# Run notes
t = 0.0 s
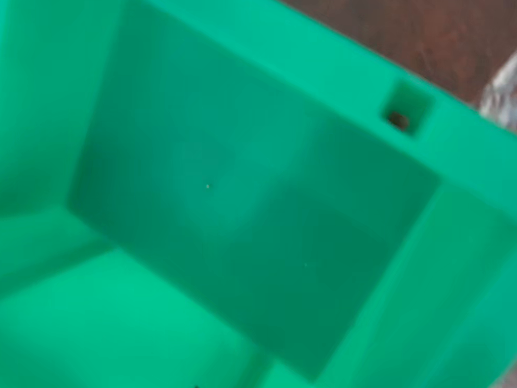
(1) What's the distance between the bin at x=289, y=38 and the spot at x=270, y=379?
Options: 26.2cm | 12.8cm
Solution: 12.8cm
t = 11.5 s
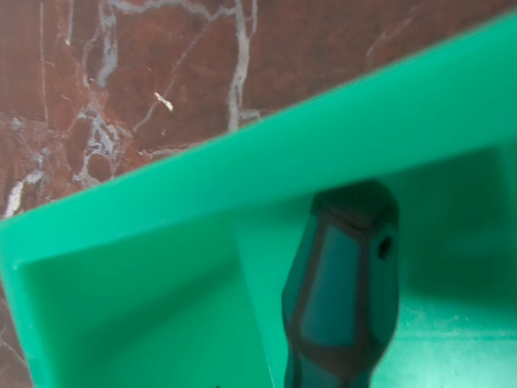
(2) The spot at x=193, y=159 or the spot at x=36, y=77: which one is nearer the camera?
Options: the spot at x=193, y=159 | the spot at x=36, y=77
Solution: the spot at x=193, y=159
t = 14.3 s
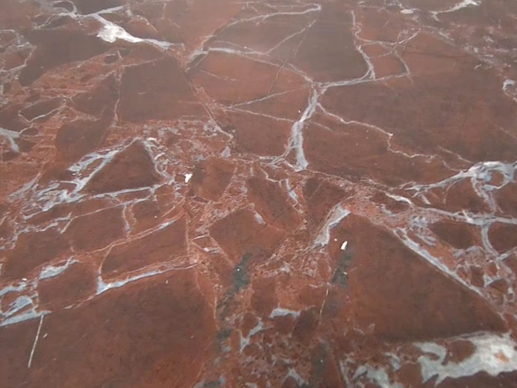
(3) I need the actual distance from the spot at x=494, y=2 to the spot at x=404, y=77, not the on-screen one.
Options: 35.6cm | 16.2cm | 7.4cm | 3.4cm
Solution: 16.2cm
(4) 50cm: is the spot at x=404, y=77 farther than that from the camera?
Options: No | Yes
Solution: No
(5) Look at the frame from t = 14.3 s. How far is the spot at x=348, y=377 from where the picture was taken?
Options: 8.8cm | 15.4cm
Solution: 15.4cm
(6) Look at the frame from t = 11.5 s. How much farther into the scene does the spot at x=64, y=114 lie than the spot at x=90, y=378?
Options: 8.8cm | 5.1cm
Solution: 8.8cm
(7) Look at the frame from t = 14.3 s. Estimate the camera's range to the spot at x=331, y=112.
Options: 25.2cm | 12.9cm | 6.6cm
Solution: 25.2cm
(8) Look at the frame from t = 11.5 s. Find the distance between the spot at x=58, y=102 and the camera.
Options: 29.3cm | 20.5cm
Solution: 20.5cm
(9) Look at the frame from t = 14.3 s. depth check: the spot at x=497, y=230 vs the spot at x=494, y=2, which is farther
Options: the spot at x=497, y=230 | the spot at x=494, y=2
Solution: the spot at x=494, y=2
